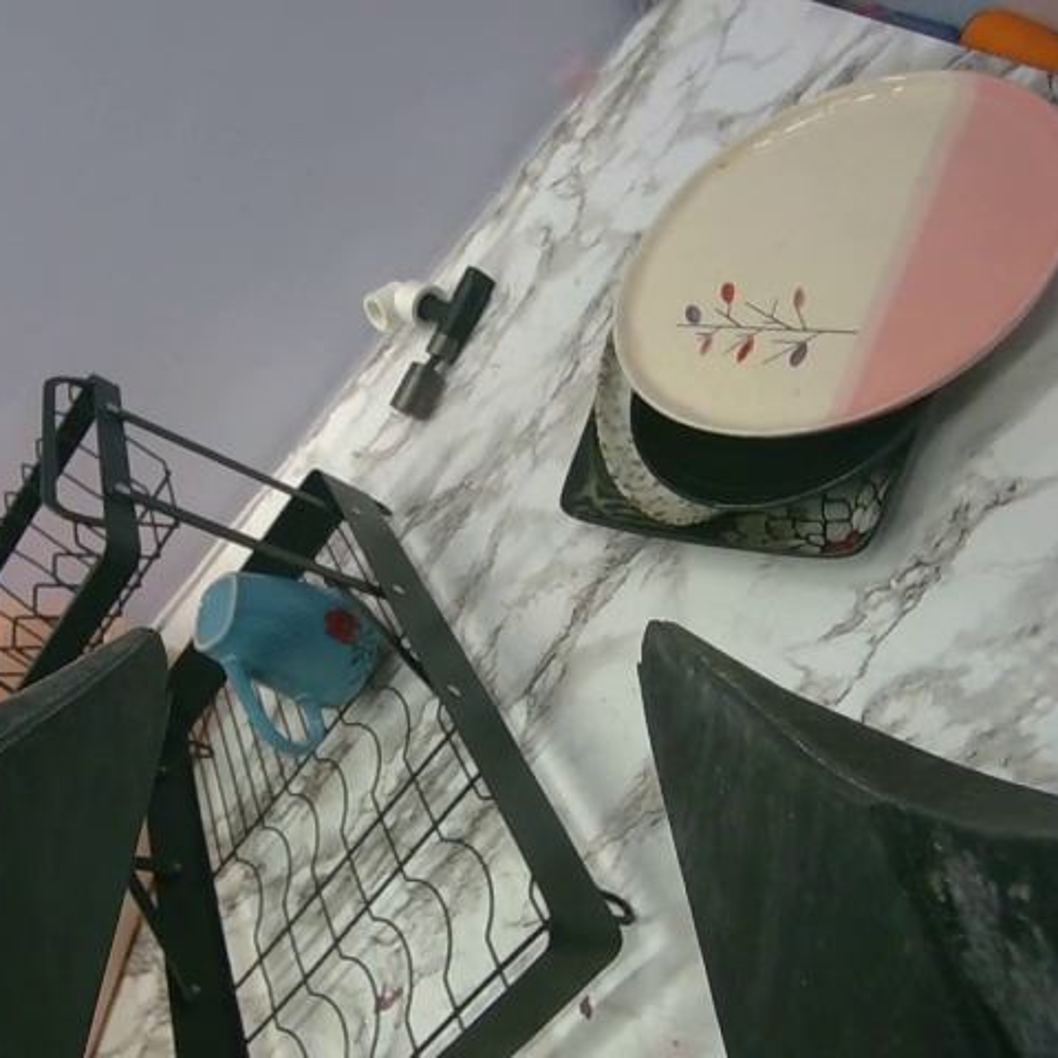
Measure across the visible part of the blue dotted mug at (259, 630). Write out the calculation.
Physical span ≈ 12.0 cm
Endpoints: (206, 589), (348, 700)
Span in pixels = √((348 - 206)² + (700 - 589)²) = 180 px
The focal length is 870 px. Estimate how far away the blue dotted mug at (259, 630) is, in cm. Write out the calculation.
Distance = focal length × physical span / span in pixels = 870 × 12.0 / 180 = 58.0 cm
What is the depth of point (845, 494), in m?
0.39
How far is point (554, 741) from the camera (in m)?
0.48
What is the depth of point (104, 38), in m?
0.60
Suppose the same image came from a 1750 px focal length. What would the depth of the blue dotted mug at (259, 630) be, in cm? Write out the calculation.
Distance = focal length × physical span / span in pixels = 1750 × 12.0 / 180 = 116.7 cm
